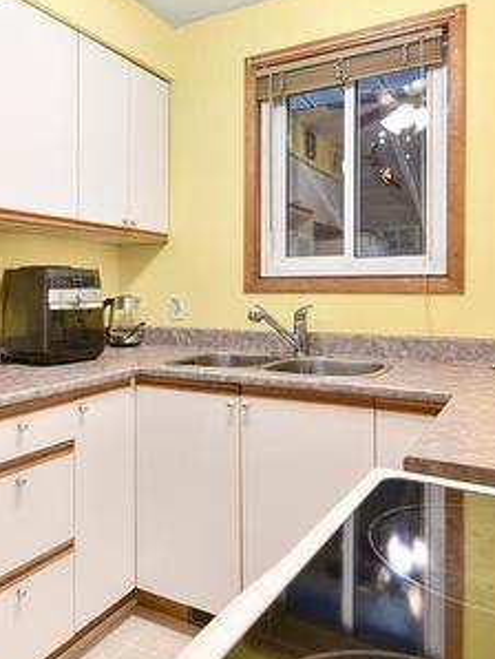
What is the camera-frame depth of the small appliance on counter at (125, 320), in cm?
266.6
